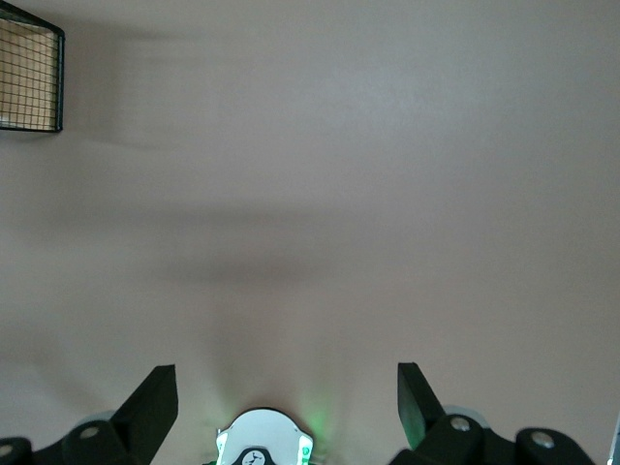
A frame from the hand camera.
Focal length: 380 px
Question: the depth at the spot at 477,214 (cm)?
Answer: 62.5 cm

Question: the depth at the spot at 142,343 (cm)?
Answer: 70.0 cm

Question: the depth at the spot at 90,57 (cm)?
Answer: 58.9 cm

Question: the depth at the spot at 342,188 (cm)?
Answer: 62.2 cm

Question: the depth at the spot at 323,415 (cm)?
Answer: 72.3 cm

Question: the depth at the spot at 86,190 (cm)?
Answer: 63.7 cm

